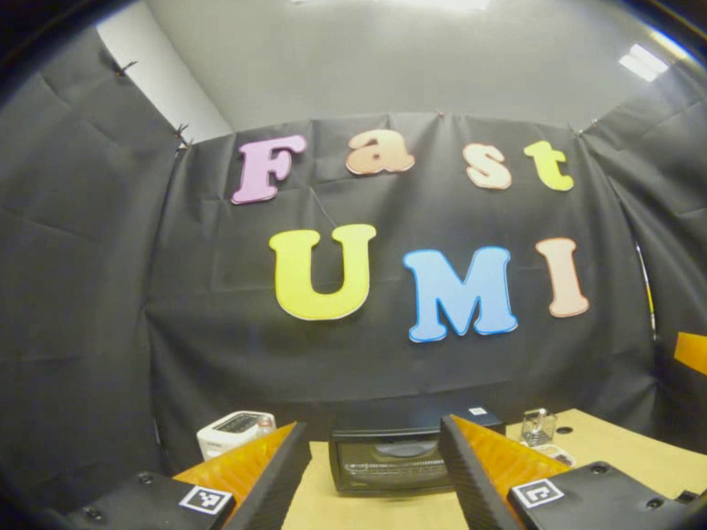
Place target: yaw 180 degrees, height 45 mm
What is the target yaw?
180 degrees

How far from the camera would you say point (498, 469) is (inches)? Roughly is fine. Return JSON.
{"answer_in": 3}

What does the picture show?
A gripper with orange and black fingers faces a light wooden table holding a dark appliance and a few small objects, with colourful letters spelling "Fast UMI" on a black cloth backdrop.

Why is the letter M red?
The letter M is actually blue, not red.

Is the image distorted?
Yes, it has a wide-angle fisheye look with curved, dark corners.

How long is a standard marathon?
A standard marathon is about 42.2 kilometres long.

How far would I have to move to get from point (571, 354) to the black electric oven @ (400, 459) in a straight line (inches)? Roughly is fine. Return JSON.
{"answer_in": 32}

